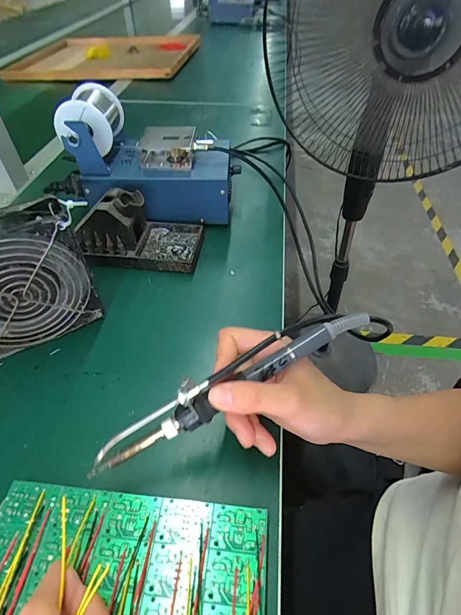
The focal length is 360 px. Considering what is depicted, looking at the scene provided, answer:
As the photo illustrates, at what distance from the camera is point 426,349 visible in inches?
49.91

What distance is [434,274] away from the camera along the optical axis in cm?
157.0

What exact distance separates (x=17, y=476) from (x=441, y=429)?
33.6 centimetres

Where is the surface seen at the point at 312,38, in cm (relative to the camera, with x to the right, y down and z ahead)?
(12.0, -39.2, 52.1)

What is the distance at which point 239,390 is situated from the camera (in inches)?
8.97

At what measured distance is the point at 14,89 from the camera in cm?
97.6

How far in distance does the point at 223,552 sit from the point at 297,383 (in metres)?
0.113

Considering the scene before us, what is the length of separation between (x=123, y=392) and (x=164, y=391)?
0.036 m

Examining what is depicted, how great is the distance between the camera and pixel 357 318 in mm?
248

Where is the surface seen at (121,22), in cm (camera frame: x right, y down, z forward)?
(-65.0, -170.3, 214.0)

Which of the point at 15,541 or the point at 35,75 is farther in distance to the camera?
the point at 35,75

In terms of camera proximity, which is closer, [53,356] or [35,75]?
[53,356]

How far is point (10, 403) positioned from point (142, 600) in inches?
7.47

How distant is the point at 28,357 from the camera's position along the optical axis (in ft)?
1.108

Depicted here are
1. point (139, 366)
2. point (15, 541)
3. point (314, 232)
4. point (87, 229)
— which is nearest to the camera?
point (15, 541)

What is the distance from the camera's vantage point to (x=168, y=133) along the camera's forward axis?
1.467 feet

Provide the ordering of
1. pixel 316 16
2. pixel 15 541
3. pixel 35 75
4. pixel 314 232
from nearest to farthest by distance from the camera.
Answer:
pixel 15 541 < pixel 316 16 < pixel 35 75 < pixel 314 232

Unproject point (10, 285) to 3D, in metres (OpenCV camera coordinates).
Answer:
(-0.182, -0.018, 0.296)

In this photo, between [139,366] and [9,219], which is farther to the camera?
[139,366]

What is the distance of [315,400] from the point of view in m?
0.243

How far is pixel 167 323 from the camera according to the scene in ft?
1.189

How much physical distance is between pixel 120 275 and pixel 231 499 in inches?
10.27

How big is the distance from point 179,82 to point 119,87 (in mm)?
161
